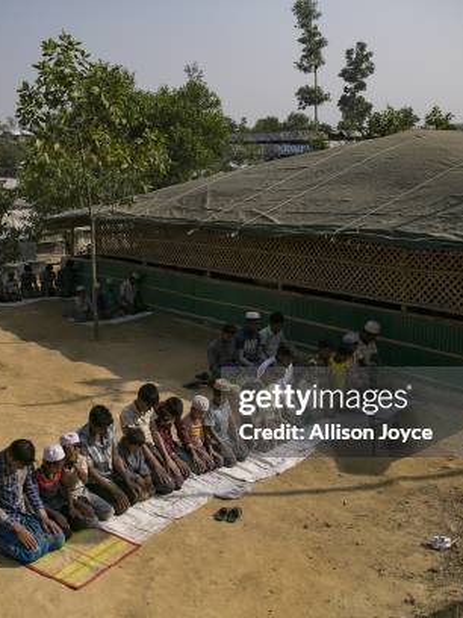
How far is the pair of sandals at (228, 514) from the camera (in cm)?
718.4
